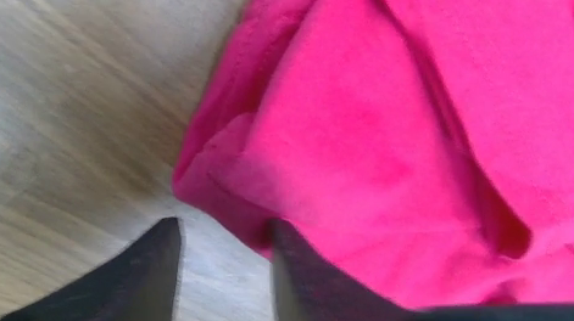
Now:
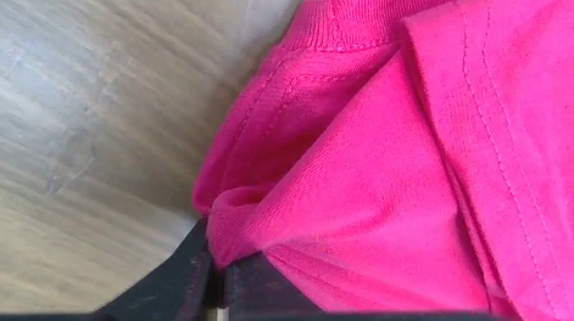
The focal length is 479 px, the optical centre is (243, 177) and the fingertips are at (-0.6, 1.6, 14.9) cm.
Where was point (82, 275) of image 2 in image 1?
[13, 297]
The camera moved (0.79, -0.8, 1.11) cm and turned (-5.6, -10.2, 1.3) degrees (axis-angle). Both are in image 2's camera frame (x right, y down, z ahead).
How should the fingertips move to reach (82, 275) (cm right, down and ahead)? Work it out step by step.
Match in image 1: (13, 297)
Lens distortion: small
Without the rotation = (13, 297) rotated by (5.6, 10.2, -1.3) degrees = (116, 246)
Disparity in x = 116 - 82 = 34 px
Pixels from centre = 116 - 243 = -127 px
Depth = (focal length * move right - pixels from centre * move ahead) / disparity = (479 * 0.79 - (-127) * 1.11) / 34 = (378.41 - (-140.97)) / 34 = 519.38 / 34 = 15.3 cm
Right of the camera = (x - centre x) * depth / focal length = (82 - 243) * 15.3 / 479 = -5.1 cm
Down from the camera = (y - centre y) * depth / focal length = (275 - 177) * 15.3 / 479 = 3.1 cm
Offset = (right, down, depth) - fingertips = (-5.1, 3.1, 15.3) - (-0.6, 1.6, 14.9) = (-4.5, 1.5, 0.4) cm
If I closed now, would that point be between the fingertips? maybe
